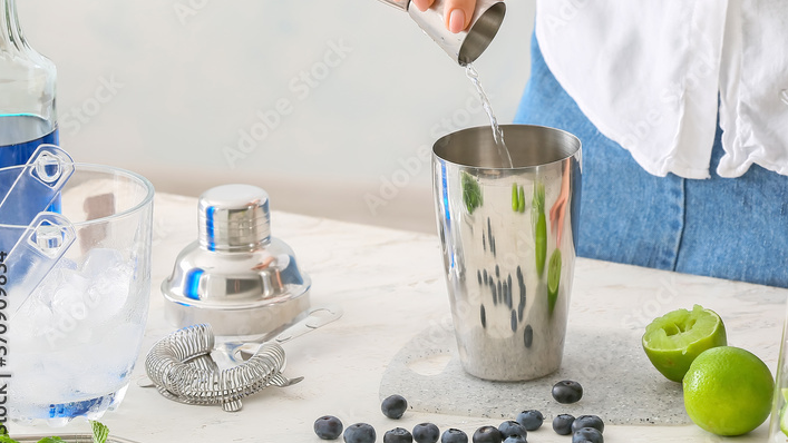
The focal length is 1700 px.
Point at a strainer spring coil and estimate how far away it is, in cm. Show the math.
Pixel: (204, 374)
Edge pixels: (145, 363), (297, 380)
Apparent span = sqrt((297 - 145)**2 + (380 - 363)**2) = 153 px
Physical span ~ 9.2 cm
Distance = focal length * physical span / apparent span = 1700 * 9.2 / 153 = 102.2 cm
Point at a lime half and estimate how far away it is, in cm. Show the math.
Pixel: (682, 340)
Edge pixels: (649, 358), (719, 316)
Apparent span = sqrt((719 - 649)**2 + (358 - 316)**2) = 82 px
Physical span ~ 5.0 cm
Distance = focal length * physical span / apparent span = 1700 * 5.0 / 82 = 103.7 cm
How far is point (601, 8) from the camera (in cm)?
132.0
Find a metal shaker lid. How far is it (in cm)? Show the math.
Pixel: (233, 217)
Edge pixels: (198, 225), (268, 210)
Apparent span = sqrt((268 - 198)**2 + (225 - 210)**2) = 72 px
Physical span ~ 4.5 cm
Distance = focal length * physical span / apparent span = 1700 * 4.5 / 72 = 106.2 cm
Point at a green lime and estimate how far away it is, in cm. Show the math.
Pixel: (728, 391)
Edge pixels: (682, 382), (770, 400)
Apparent span = sqrt((770 - 682)**2 + (400 - 382)**2) = 90 px
Physical span ~ 5.1 cm
Distance = focal length * physical span / apparent span = 1700 * 5.1 / 90 = 96.3 cm
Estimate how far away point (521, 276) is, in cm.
103.8
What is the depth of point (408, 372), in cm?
105.2
